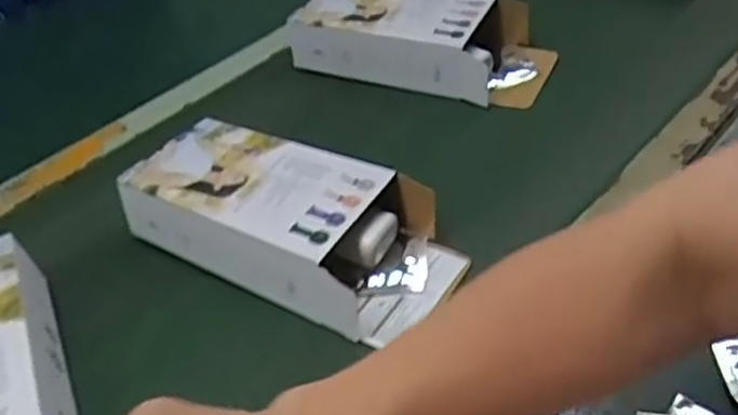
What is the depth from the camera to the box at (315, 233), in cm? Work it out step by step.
Opposite edges: (156, 150), (451, 293)
Actual span parallel to the image plane ~ 24.7 cm
Span in the image = sqrt((451 - 156)**2 + (293 - 150)**2) = 328 px
Focal length ~ 750 px
Depth = focal length * actual span / span in the image = 750 * 24.7 / 328 = 56.5 cm
